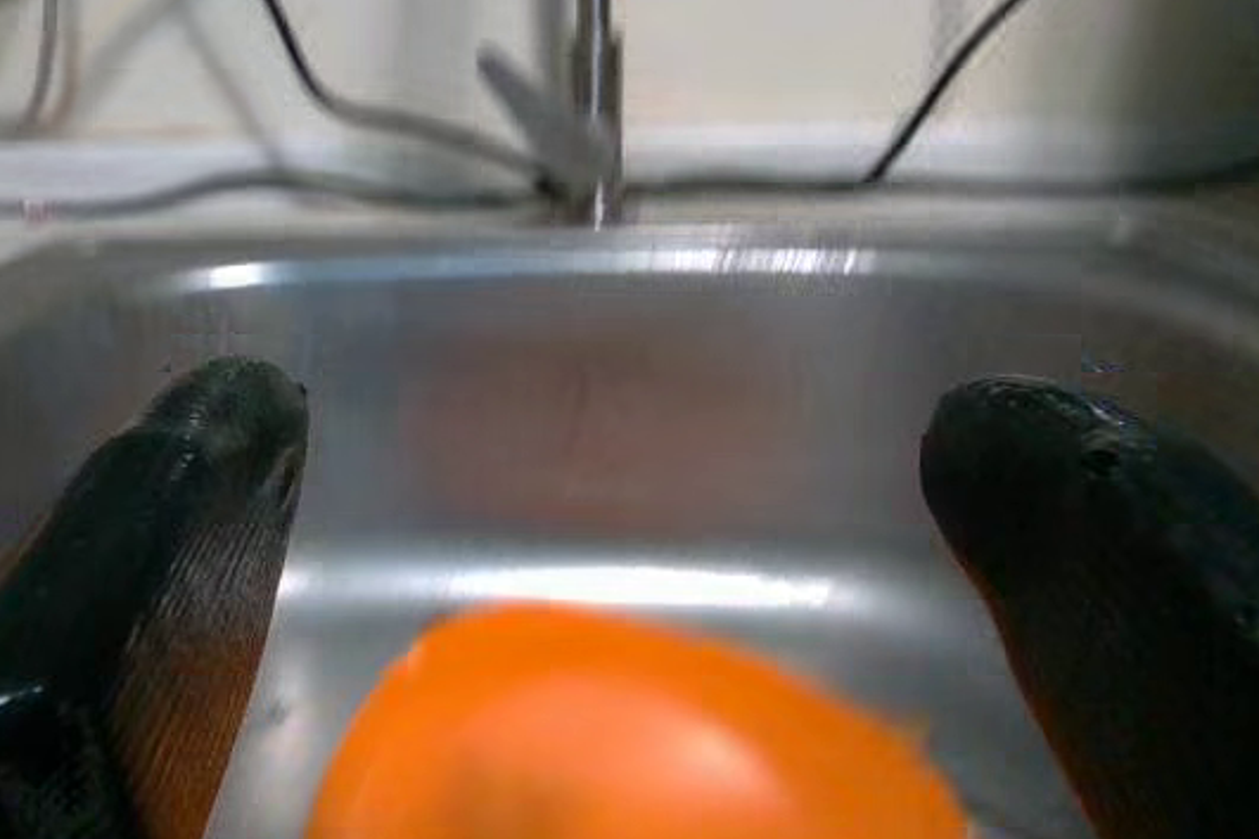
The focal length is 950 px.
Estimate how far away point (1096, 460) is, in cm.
7.6
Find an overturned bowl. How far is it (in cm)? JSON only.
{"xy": [622, 761], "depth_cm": 36.8}
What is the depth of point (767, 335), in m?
0.434
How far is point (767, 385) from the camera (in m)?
0.441
